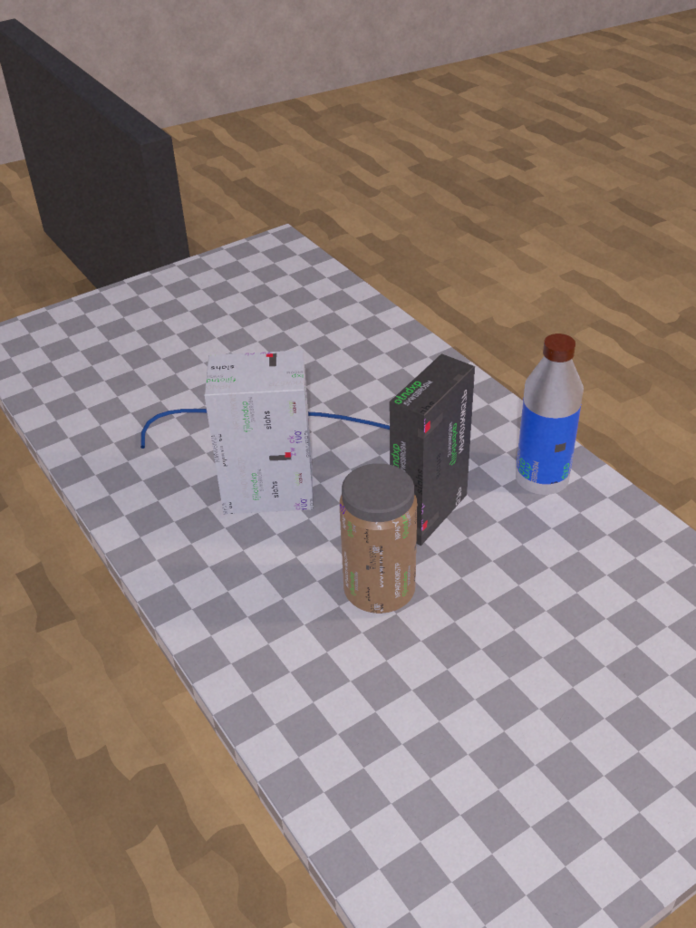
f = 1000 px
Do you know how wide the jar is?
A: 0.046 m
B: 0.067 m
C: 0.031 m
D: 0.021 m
B
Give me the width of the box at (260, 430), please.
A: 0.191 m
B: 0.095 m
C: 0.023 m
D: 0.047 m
B
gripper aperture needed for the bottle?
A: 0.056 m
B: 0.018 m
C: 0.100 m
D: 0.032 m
A
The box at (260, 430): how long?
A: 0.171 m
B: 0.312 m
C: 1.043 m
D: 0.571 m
A
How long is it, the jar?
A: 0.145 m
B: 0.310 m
A
